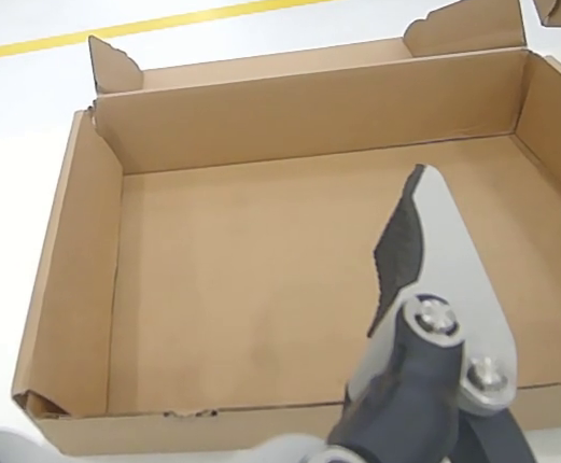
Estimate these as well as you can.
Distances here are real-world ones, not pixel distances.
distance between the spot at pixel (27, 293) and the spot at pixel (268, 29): 1.75 m
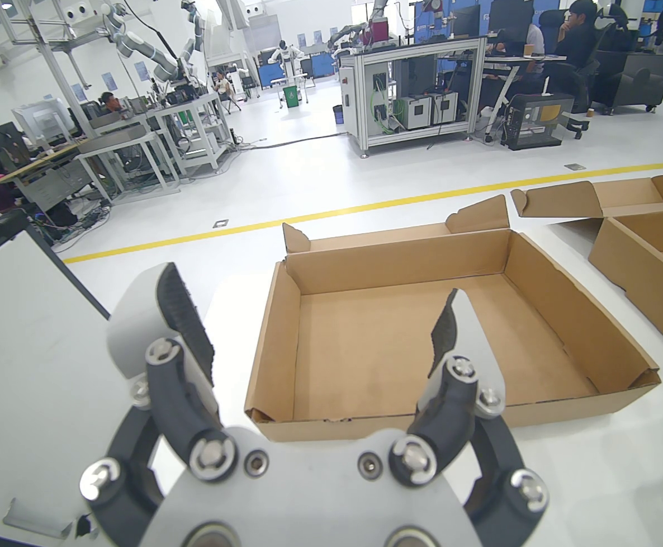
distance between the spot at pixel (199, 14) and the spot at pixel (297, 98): 2.38 m
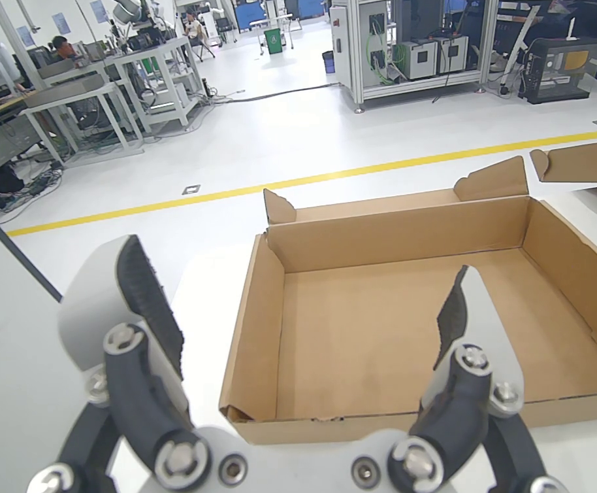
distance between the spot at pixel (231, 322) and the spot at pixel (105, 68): 3.94 m
